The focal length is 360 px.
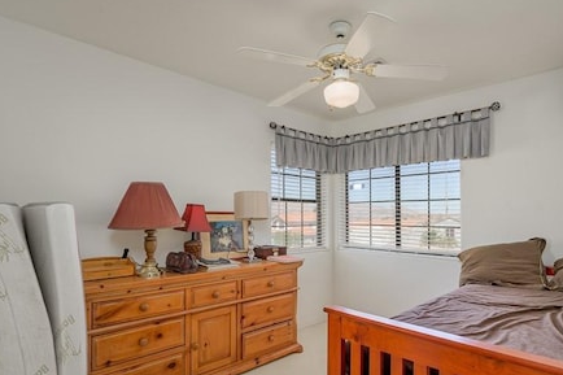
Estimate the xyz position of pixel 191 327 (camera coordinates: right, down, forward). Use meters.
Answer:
(-0.64, 1.02, 2.59)

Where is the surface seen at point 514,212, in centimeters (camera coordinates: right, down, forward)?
(209, 22, 294)

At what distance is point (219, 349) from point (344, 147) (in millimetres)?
2653

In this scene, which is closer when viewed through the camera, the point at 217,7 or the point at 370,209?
the point at 217,7

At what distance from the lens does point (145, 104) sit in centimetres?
307

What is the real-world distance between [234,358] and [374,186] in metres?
2.43

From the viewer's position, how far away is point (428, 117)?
3603 millimetres

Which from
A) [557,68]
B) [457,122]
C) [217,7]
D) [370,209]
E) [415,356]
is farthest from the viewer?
[370,209]

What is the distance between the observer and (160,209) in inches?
99.4

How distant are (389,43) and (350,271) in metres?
2.63

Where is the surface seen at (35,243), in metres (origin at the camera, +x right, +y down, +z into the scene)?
(-1.27, 0.31, 2.03)

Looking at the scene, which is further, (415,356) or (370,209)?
(370,209)

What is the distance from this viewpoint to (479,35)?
2.35 m

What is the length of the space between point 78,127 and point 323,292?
9.65 feet

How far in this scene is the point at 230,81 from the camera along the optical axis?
11.0 ft

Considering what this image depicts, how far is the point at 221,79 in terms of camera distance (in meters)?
3.35

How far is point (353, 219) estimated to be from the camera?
14.1ft

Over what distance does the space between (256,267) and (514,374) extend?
7.41ft

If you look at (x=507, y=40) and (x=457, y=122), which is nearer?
(x=507, y=40)

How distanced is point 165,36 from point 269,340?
8.10ft

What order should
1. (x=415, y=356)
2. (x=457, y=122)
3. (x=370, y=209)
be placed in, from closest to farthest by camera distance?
(x=415, y=356) < (x=457, y=122) < (x=370, y=209)

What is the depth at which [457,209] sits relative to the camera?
3388 mm

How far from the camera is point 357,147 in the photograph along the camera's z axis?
4159 mm
